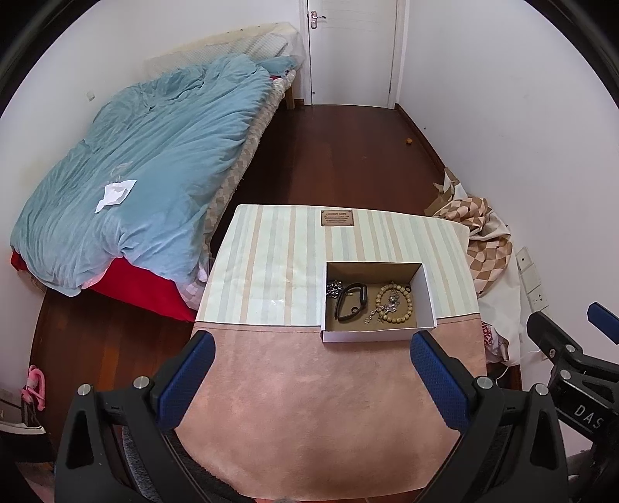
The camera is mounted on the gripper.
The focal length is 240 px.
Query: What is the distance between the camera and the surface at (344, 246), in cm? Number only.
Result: 49.9
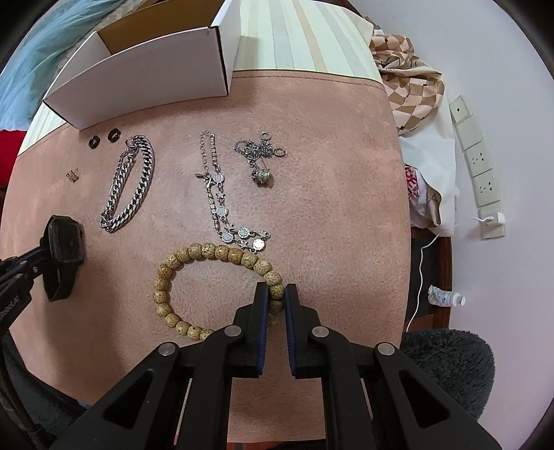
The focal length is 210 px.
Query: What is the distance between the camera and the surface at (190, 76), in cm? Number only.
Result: 11.9
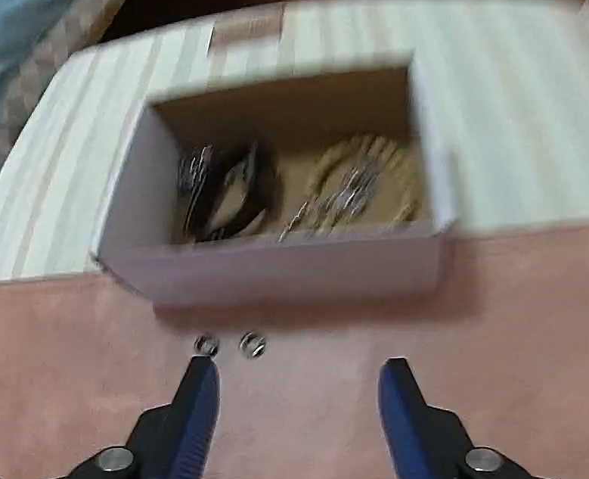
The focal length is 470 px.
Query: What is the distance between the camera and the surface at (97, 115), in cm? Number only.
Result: 41.7
